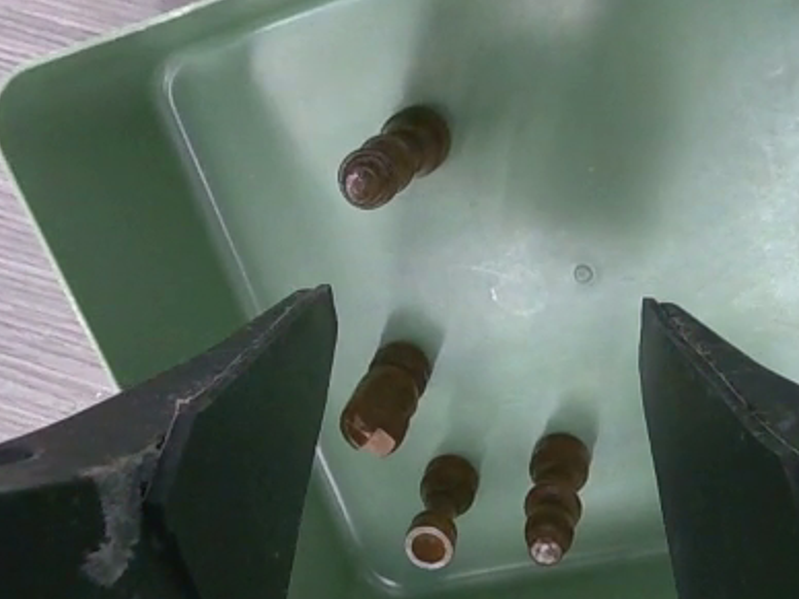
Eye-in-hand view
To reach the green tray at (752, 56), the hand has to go right.
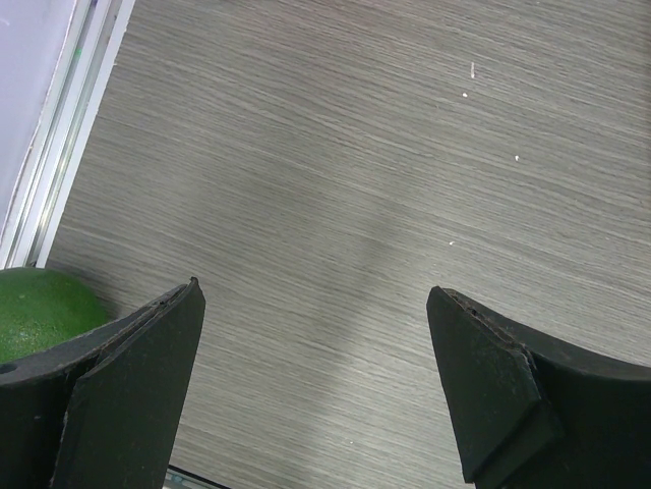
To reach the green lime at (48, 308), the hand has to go left.
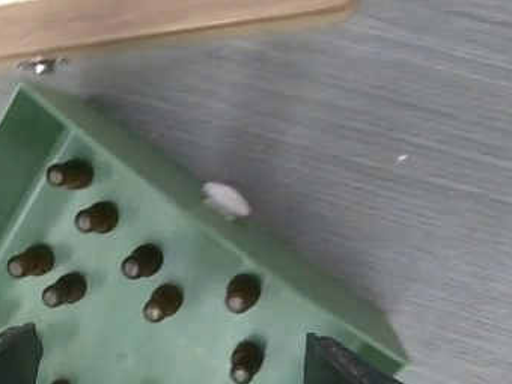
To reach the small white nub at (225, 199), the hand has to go right.
